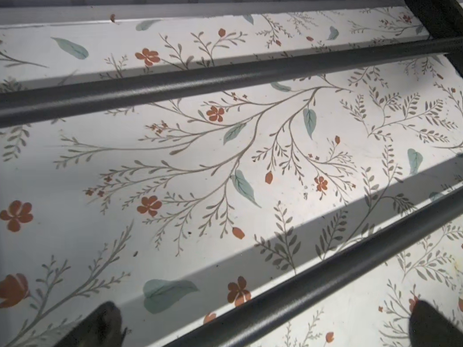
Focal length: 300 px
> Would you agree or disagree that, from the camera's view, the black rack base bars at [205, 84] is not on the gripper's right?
Agree
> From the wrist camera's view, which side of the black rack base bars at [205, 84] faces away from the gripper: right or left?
Left
